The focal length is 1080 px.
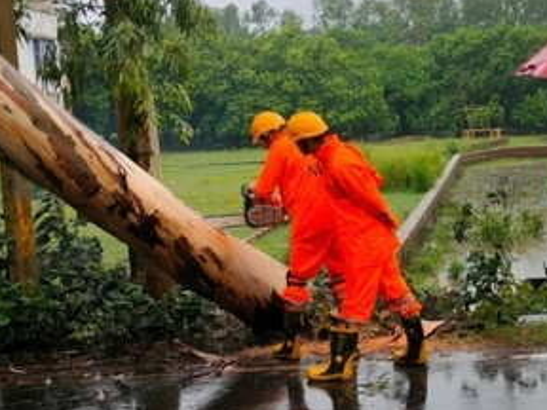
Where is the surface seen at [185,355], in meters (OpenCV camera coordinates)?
(-0.60, 1.04, 7.61)

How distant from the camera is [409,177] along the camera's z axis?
951 inches

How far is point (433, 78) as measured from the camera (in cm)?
4973

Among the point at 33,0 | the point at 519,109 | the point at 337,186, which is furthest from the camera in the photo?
the point at 519,109

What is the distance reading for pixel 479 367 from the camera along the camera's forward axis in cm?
681

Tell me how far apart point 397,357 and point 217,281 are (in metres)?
1.44

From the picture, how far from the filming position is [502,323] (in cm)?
774

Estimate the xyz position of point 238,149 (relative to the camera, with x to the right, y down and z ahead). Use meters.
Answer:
(-1.61, -2.66, 51.80)

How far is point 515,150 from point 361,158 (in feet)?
102

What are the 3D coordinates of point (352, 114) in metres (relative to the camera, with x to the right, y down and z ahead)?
(3.46, -3.96, 47.21)

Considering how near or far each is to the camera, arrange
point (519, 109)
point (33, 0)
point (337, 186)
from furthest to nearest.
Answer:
1. point (519, 109)
2. point (33, 0)
3. point (337, 186)

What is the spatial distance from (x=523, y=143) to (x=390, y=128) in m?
9.73

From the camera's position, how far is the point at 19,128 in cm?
694

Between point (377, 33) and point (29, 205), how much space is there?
226 ft

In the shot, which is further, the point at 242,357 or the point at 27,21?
the point at 27,21

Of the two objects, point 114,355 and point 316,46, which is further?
point 316,46

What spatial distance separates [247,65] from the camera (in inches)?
1937

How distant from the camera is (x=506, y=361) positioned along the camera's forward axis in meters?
6.88

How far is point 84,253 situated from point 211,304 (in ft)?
3.27

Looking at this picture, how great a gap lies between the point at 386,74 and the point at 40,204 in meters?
43.1

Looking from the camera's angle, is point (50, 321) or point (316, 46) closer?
point (50, 321)

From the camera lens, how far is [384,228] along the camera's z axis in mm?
6761

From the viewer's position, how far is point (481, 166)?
33.3m
